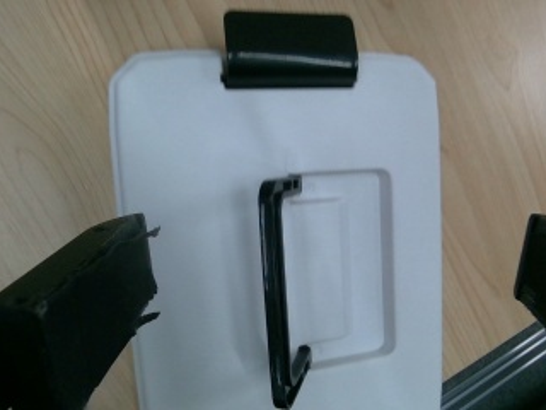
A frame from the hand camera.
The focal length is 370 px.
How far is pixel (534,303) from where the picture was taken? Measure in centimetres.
8.0

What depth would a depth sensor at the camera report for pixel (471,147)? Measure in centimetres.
24.0

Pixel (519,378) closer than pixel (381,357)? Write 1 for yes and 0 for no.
0

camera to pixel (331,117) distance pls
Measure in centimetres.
19.5

